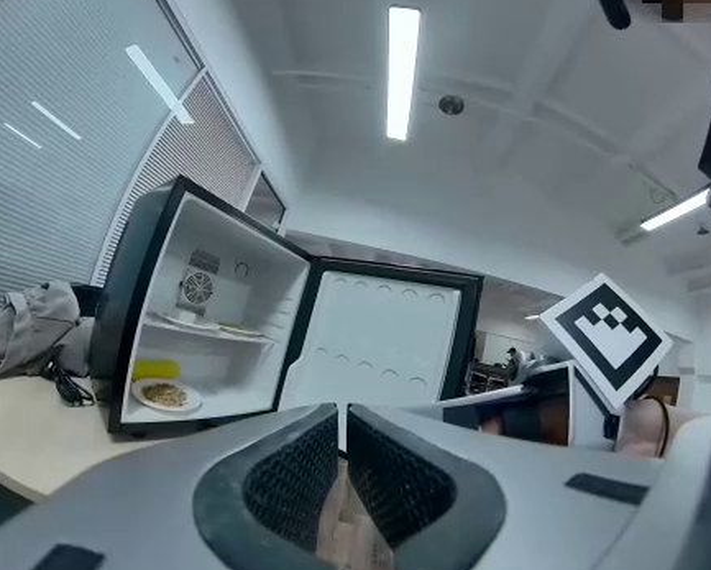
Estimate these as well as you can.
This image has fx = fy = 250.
Judging from the image, how far is the bottom plate at (161,395) from the spot at pixel (360,171)? Use m. -> About 3.395 meters.
Out of the spot at pixel (437,176) and the spot at pixel (381,381), which one is the farther away? -> The spot at pixel (437,176).
Which is further into the scene, the bottom plate at (161,395) or the spot at pixel (360,171)? -> The spot at pixel (360,171).
does the spot at pixel (366,380) exceed 0.7 meters in distance from the camera -> No.
What's the distance from my viewpoint to the spot at pixel (192,270)? Use m. -> About 0.570 meters.
From where the camera is, is the spot at pixel (307,71) the more distant one compared to the spot at pixel (196,332)? -> Yes.
